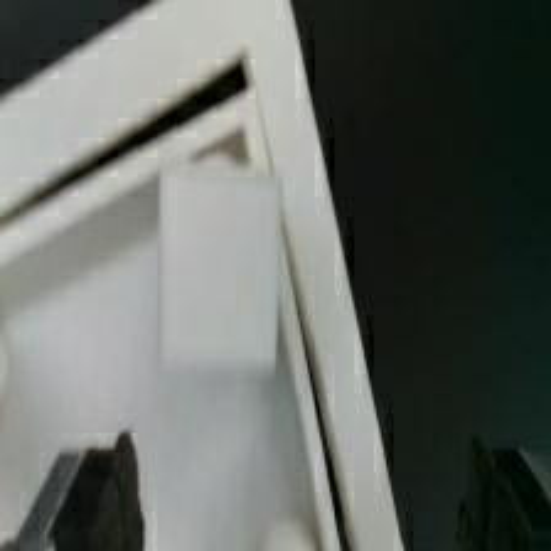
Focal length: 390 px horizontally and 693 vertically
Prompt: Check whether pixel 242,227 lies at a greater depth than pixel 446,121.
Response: no

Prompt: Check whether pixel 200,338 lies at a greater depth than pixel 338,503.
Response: no

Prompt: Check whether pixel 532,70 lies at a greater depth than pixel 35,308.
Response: yes

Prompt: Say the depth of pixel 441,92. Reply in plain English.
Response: Approximately 20.3 cm.

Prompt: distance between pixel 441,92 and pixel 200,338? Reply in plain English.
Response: The distance is about 15.8 cm.

